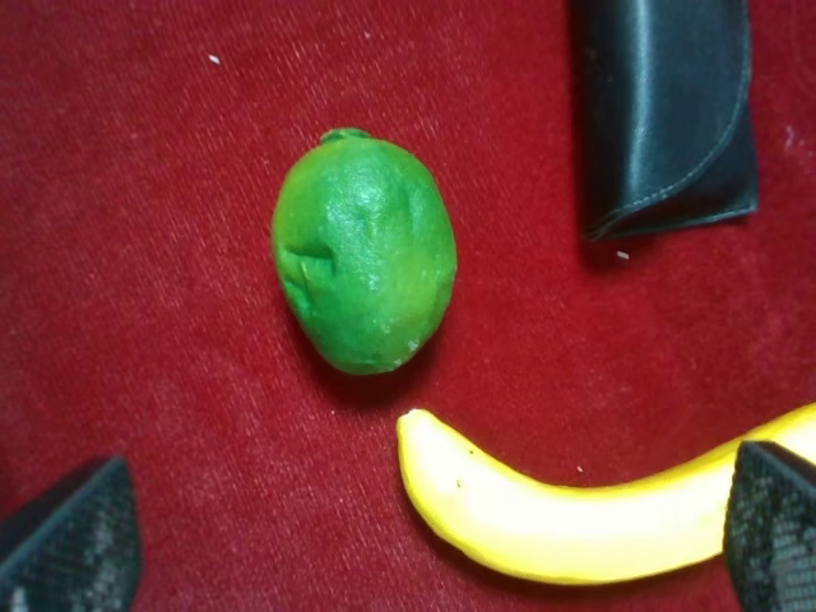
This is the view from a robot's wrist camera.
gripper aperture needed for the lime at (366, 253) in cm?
6.0
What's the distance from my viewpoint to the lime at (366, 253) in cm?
23.9
